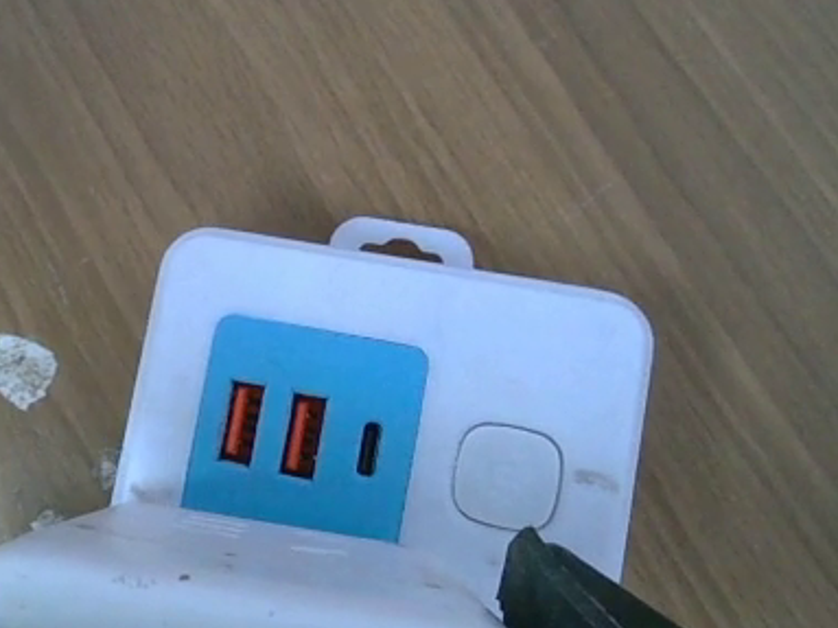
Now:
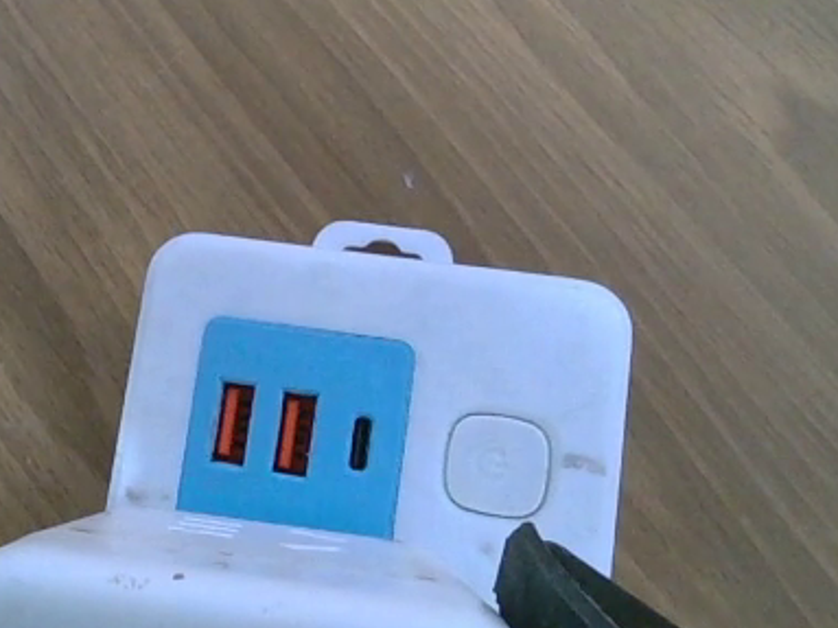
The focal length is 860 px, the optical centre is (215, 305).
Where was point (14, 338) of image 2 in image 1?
hidden
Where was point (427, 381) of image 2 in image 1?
moved
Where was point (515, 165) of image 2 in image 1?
out of view
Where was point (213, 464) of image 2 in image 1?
moved
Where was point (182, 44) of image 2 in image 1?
[610, 176]
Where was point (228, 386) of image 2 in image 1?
moved
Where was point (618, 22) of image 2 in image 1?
out of view
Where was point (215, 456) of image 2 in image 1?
moved
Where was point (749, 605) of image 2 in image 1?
out of view
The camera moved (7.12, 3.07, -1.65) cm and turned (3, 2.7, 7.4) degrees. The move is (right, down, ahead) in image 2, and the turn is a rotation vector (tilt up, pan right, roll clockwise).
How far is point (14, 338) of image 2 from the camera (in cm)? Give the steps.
Same point in image 1: hidden, so can't triangulate
Estimated depth ~ 17.6 cm
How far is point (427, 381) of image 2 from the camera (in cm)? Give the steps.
Same point in image 1: it moved, so can't triangulate
Estimated depth ~ 13.4 cm
